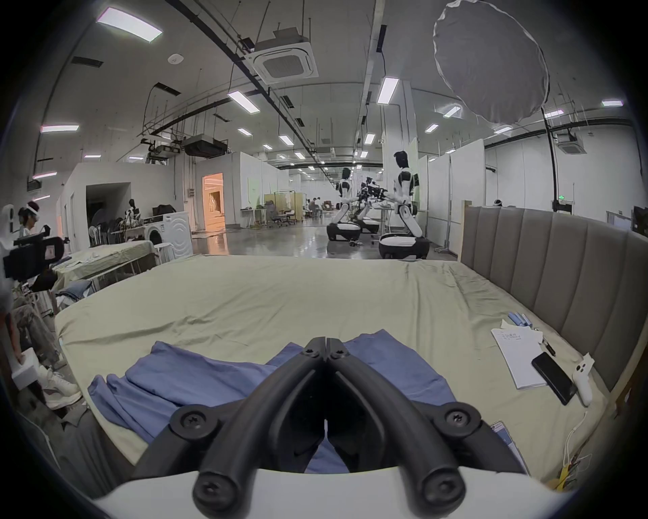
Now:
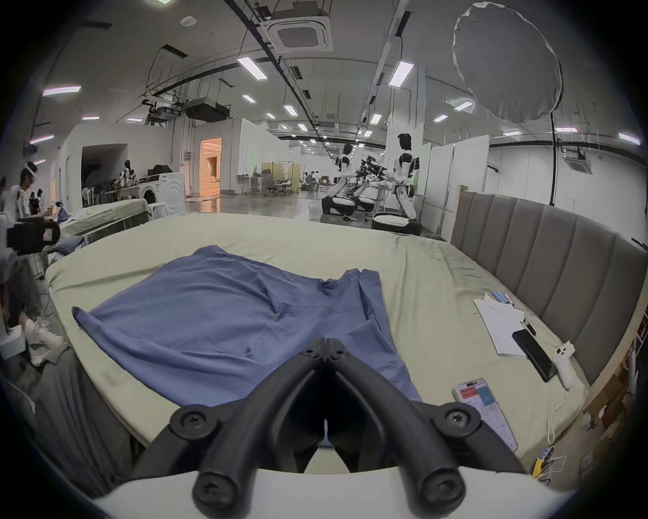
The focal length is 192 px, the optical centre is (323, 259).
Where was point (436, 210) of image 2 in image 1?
[441, 223]
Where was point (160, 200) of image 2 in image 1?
[166, 240]
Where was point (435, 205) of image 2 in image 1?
[439, 218]
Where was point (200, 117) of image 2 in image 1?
[200, 153]
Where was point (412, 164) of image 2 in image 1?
[412, 181]
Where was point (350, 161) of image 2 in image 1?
[350, 185]
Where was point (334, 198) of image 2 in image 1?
[338, 224]
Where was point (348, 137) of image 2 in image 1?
[345, 160]
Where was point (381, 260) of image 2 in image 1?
[392, 298]
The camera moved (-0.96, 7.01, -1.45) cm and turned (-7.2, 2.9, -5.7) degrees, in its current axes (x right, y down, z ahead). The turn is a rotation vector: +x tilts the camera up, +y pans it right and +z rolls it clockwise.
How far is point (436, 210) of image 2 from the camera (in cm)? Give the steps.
In image 1: (441, 223)
Lens distortion: too large to triangulate
Estimated depth ≈ 323.8 cm
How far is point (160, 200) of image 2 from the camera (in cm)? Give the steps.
In image 1: (166, 240)
Lens distortion: too large to triangulate
Estimated depth ≈ 198.2 cm
